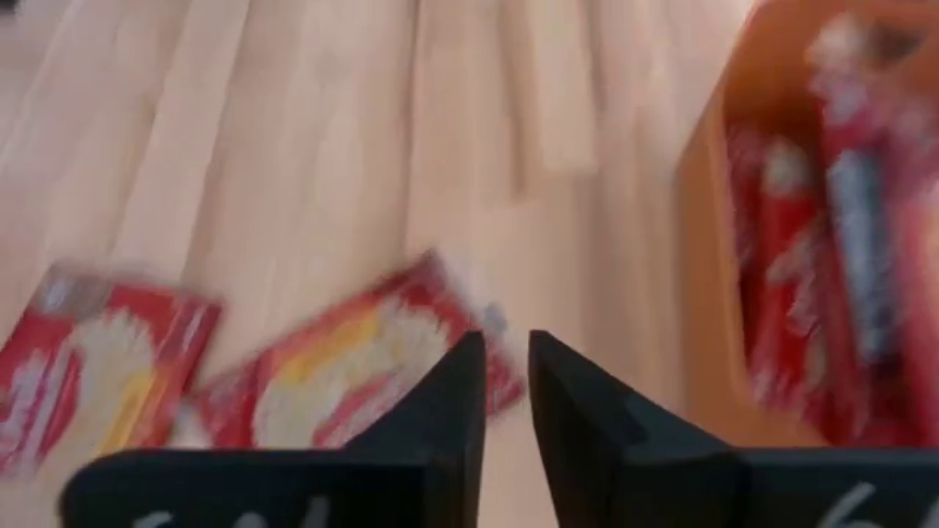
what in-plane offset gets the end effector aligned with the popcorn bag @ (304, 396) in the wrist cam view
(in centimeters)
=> left by 10.4 centimeters; down by 10.8 centimeters
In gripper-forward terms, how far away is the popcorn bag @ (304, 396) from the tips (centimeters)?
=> around 13.2 centimeters
